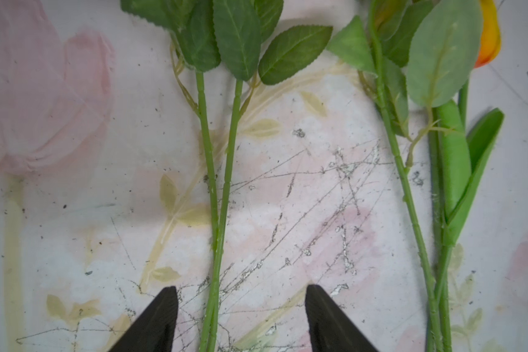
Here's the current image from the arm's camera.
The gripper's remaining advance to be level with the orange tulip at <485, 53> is 3.8 inches.
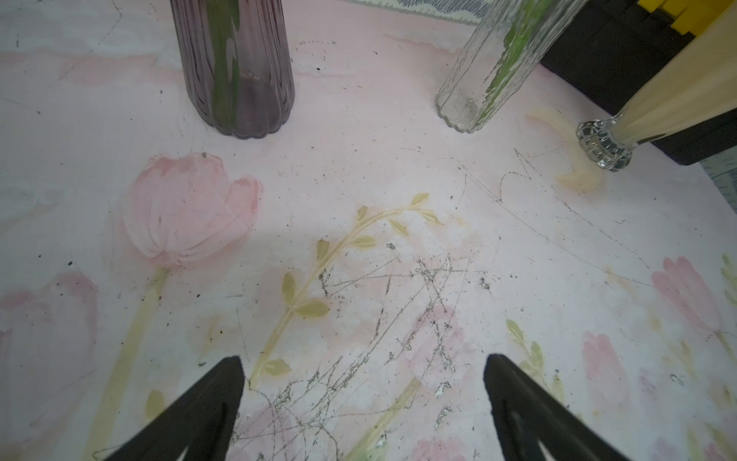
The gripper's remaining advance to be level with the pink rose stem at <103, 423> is 1.4 inches.
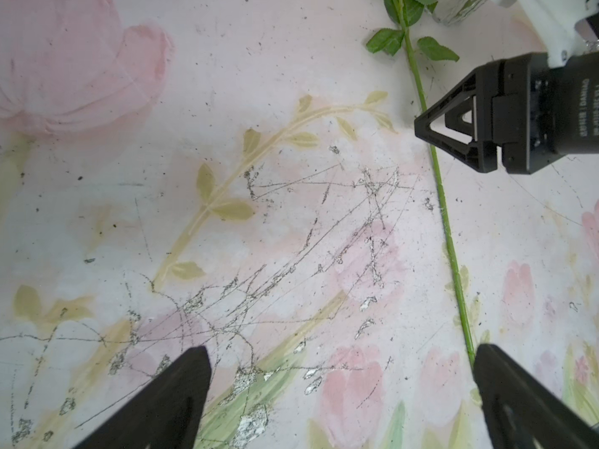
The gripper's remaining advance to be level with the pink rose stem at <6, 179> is 3.6 inches.
